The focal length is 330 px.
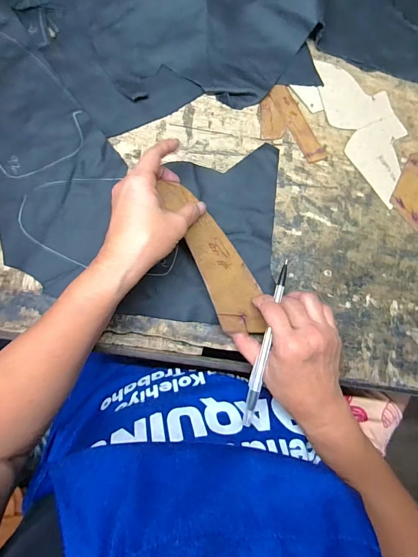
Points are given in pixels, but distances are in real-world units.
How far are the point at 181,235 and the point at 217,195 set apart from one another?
9.8 cm

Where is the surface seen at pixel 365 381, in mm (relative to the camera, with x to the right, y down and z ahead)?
(173, 110, 368)

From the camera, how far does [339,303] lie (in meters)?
0.368

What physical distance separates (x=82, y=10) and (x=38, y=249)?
11.08 inches

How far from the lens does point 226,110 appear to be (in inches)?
14.62

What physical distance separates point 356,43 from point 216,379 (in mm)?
444

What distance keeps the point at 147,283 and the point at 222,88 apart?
0.238 metres

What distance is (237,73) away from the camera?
36.4 cm

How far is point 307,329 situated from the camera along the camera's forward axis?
0.294 meters

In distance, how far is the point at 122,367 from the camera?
43.6 centimetres

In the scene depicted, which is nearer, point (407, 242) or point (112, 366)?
point (407, 242)

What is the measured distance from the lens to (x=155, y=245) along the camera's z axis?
277 millimetres

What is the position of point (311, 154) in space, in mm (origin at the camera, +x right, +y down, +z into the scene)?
(122, -148, 372)

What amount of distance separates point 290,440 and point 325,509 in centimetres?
8.3

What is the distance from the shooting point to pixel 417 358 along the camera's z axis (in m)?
0.370

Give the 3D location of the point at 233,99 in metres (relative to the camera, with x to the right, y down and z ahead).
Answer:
(0.029, -0.212, 0.366)

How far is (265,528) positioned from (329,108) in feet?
1.339

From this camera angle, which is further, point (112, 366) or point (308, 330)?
point (112, 366)

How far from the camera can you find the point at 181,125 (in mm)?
369

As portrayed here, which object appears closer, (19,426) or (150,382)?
(19,426)

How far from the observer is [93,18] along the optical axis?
0.361 m
